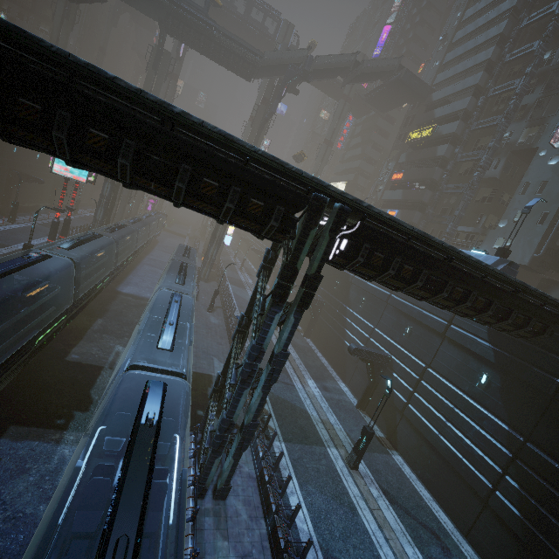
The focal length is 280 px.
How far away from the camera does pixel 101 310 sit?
23.2 m

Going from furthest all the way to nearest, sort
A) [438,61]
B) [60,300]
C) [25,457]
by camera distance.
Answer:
[438,61] → [60,300] → [25,457]

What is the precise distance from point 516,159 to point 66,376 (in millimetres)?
46190

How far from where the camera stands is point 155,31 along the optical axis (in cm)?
6556

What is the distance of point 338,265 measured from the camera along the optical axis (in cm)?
989

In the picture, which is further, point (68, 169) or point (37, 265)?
point (68, 169)

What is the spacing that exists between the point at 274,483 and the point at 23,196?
51.0 meters

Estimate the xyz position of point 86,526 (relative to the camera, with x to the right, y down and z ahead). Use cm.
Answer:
(-390, 500, 566)

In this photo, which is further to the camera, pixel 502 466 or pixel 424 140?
pixel 424 140

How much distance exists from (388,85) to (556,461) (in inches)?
2019

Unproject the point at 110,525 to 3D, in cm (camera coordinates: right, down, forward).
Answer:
(-274, 398, 452)

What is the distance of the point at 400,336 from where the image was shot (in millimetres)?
21359

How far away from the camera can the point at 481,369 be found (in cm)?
1557

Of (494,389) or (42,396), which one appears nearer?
(42,396)

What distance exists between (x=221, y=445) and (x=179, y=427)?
1721 mm

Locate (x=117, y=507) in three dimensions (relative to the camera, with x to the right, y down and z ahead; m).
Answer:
(-2.76, 3.89, 4.77)

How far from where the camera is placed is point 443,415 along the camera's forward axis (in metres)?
16.6

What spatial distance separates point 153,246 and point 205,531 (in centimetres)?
4916

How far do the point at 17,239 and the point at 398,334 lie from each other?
36512 millimetres

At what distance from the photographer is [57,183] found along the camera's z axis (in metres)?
46.8

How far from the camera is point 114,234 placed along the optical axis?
29.5m

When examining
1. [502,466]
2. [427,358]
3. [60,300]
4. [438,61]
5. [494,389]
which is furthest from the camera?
[438,61]

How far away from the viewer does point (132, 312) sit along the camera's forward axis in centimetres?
2498
